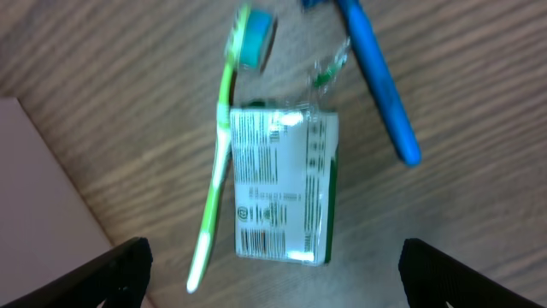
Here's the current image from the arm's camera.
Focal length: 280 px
estimated depth of the spot at (329, 186):
147 mm
the spot at (391, 293) distance to camera:
184 mm
range the spot at (459, 244) to the spot at (445, 231):
12 mm
straight-line distance the spot at (267, 105) to the spot at (461, 199):
131 mm
